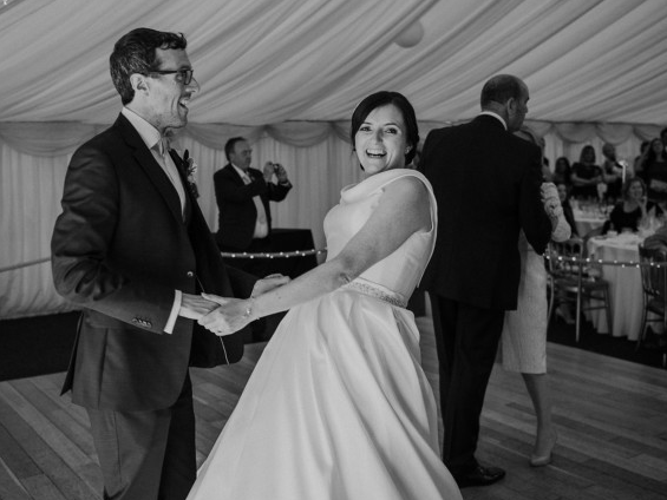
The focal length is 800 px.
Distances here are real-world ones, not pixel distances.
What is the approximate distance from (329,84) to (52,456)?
468cm

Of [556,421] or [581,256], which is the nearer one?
[556,421]

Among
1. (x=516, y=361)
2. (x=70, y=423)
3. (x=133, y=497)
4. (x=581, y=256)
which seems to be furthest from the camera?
(x=581, y=256)

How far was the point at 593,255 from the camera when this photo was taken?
678 centimetres

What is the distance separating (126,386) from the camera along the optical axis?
190 cm

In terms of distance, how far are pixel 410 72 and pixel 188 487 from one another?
5.78 metres

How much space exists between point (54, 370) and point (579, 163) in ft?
23.7

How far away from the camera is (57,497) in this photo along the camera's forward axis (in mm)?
3296

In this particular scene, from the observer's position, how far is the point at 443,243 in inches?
132

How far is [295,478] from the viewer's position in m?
1.87

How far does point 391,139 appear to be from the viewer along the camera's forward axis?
2.24 meters

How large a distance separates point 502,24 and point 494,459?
3.76 meters

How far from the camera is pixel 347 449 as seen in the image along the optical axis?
190 centimetres

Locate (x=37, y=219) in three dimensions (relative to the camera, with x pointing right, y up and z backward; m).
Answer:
(-3.05, 0.31, -8.05)

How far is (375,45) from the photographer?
632 centimetres

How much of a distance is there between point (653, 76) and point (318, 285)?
7766 mm

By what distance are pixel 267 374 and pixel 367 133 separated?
0.73 m

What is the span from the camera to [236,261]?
23.4ft

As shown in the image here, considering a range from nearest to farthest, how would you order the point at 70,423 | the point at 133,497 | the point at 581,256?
the point at 133,497 < the point at 70,423 < the point at 581,256

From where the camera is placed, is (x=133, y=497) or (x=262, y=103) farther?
(x=262, y=103)

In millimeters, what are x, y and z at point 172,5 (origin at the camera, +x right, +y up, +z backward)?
(-922, 1407, -4529)

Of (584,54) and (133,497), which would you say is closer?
(133,497)

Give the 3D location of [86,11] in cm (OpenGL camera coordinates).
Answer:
(-138, 134, -438)
